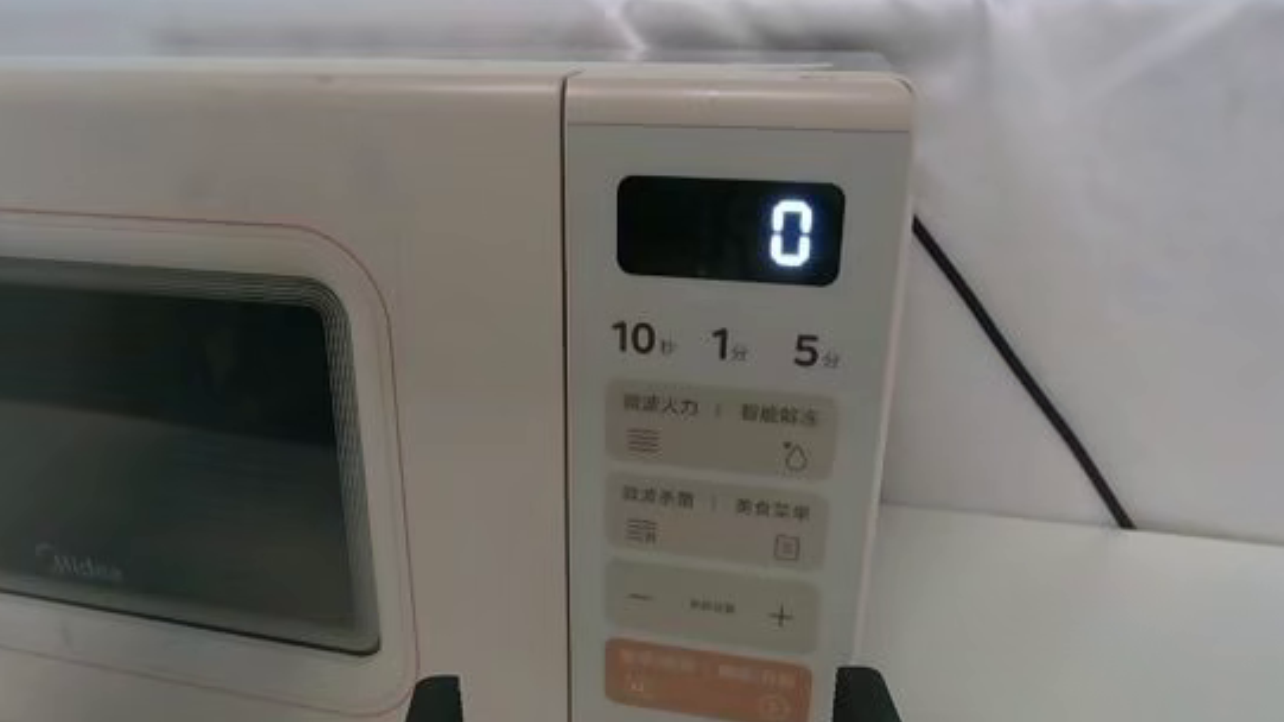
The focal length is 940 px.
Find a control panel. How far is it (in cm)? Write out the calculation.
Pixel: (729, 504)
Edge pixels: (570, 478), (876, 478)
Apparent size = 876 − 570 = 306 px
Physical size ≈ 7.9 cm
Distance from the camera = focal length × physical size / apparent size = 940 × 7.9 / 306 = 24.3 cm
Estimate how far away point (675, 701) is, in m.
0.271
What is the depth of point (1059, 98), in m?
0.457
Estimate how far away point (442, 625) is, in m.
0.284
